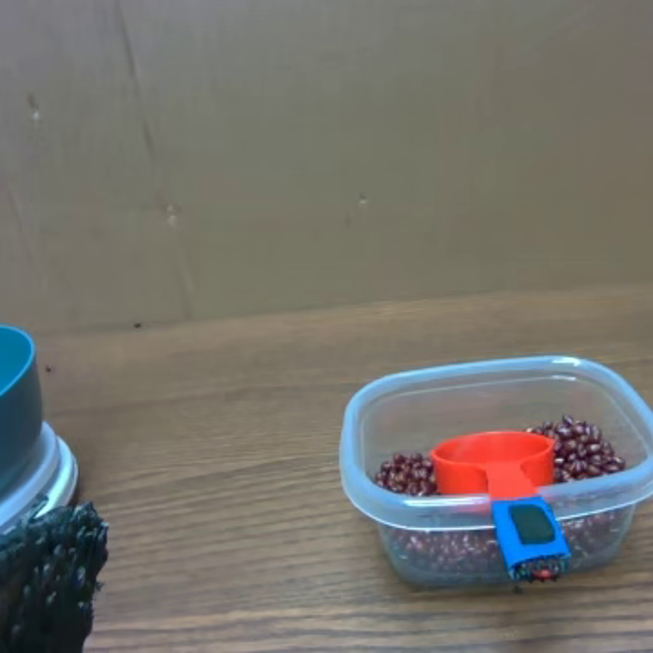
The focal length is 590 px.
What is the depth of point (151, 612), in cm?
30.1
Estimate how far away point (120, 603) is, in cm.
30.9
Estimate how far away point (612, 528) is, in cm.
28.4
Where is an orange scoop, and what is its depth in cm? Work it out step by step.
Location: (514, 468)
Opposite edges: (434, 465), (552, 465)
Size in pixels = 552 - 434 = 118 px
True size: about 5.8 cm
Distance = focal length * true size / size in pixels = 590 * 5.8 / 118 = 29.0 cm
